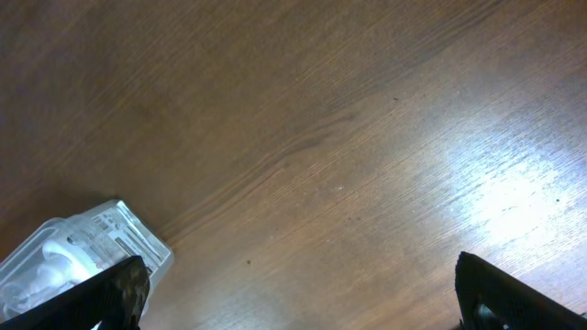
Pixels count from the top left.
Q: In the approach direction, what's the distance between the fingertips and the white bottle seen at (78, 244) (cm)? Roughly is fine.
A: 16 centimeters
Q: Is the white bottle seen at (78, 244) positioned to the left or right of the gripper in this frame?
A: Left
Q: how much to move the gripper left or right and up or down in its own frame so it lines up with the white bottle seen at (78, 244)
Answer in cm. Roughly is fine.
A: 21 centimeters to the left, then 12 centimeters down
